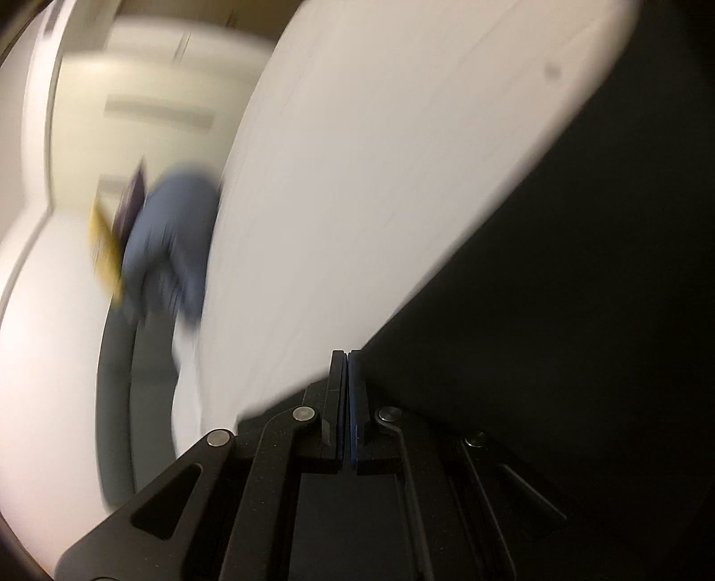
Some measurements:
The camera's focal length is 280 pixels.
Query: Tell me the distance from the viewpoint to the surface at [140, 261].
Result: 1.03 meters
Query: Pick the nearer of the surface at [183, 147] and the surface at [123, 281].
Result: the surface at [123, 281]
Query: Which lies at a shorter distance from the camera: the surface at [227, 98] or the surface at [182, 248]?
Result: the surface at [182, 248]
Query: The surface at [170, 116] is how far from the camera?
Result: 1.67 meters
